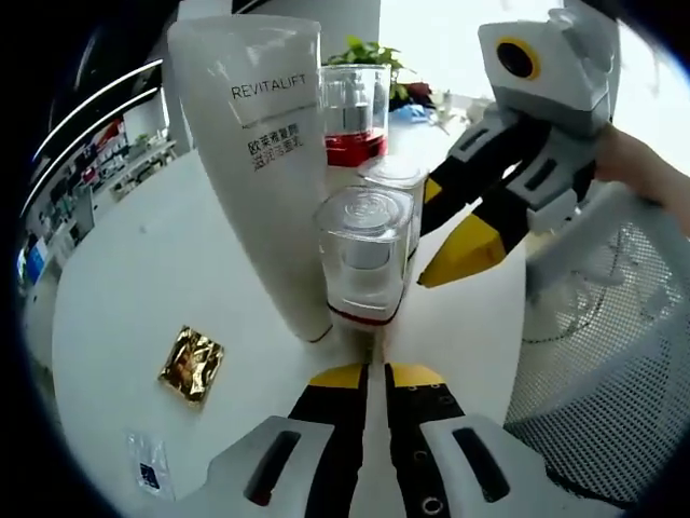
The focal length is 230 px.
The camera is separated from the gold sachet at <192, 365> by 0.136 m.
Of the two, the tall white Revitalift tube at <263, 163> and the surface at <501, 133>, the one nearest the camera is the tall white Revitalift tube at <263, 163>.
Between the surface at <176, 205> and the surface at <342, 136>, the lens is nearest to the surface at <342, 136>.
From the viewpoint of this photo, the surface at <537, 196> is 0.083 m away.
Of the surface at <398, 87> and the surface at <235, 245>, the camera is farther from the surface at <398, 87>.
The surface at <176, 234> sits 0.259 m from the camera.
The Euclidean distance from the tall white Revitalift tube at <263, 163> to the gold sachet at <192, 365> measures 0.182 m.
